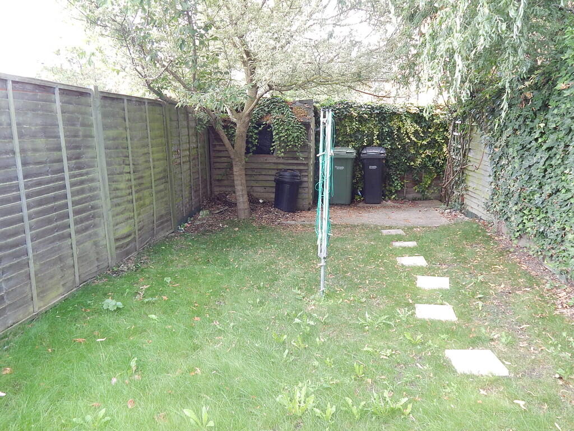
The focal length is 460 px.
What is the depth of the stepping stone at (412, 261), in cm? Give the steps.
Edge pixels: (396, 260), (426, 261)
Physical size ≈ 33.1 cm
Apparent size = sqrt((426 - 396)^2 + (261 - 260)^2) = 30 px
Distance from the camera = focal length * physical size / apparent size = 460 * 33.1 / 30 = 507.5 cm
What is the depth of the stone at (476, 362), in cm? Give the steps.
Edge pixels: (444, 351), (508, 375)
Physical size ≈ 43.2 cm
Apparent size = sqrt((508 - 444)^2 + (375 - 351)^2) = 68 px
Distance from the camera = focal length * physical size / apparent size = 460 * 43.2 / 68 = 292.2 cm
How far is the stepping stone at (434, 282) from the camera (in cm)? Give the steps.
Edge pixels: (416, 282), (449, 283)
Physical size ≈ 32.4 cm
Apparent size = sqrt((449 - 416)^2 + (283 - 282)^2) = 33 px
Distance from the camera = focal length * physical size / apparent size = 460 * 32.4 / 33 = 451.6 cm
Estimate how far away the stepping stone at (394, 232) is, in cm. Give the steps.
Edge pixels: (381, 232), (404, 232)
Physical size ≈ 33.0 cm
Apparent size = 404 - 381 = 23 px
Distance from the camera = focal length * physical size / apparent size = 460 * 33.0 / 23 = 660.0 cm
